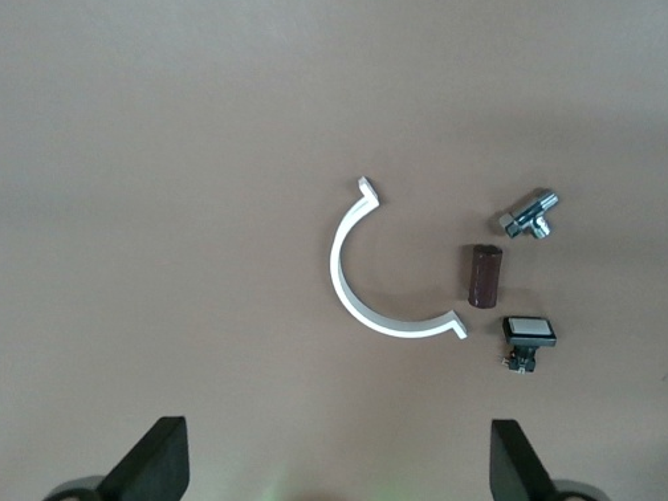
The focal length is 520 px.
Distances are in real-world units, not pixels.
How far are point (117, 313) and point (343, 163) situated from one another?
1.028 feet

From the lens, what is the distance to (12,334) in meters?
0.626

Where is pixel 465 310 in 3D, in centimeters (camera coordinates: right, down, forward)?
(14.5, 6.6, 55.3)

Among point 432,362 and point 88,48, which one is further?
point 432,362

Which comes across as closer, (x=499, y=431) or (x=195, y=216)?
(x=499, y=431)

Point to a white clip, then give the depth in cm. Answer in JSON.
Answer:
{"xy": [358, 309], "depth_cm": 54.3}

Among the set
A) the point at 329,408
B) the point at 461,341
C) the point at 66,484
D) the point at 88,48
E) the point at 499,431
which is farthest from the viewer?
the point at 66,484

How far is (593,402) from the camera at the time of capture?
0.578 m

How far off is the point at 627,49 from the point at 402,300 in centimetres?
32.4

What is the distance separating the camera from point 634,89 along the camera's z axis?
0.456m

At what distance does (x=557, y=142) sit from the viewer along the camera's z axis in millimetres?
480

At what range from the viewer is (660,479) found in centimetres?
60.6

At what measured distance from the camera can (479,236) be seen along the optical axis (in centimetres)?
52.3

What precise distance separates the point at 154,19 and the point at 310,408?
44.7 cm

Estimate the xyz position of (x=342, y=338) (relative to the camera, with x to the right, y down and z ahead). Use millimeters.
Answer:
(11, 100, 582)

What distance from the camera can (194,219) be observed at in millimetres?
549

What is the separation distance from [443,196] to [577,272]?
166 millimetres

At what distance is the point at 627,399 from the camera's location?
1.877 ft
